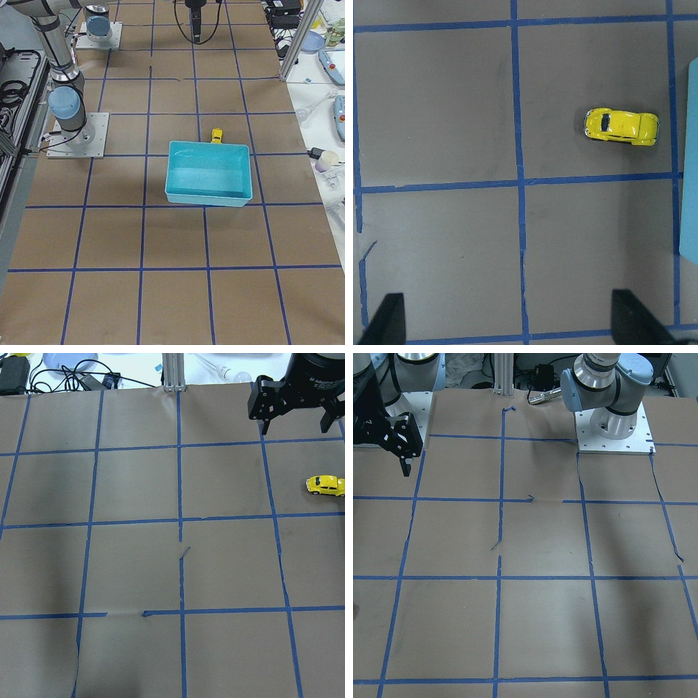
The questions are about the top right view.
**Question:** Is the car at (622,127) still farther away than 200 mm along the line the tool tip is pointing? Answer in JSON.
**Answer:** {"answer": true}

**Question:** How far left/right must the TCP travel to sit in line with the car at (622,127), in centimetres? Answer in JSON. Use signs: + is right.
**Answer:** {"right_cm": 18.6}

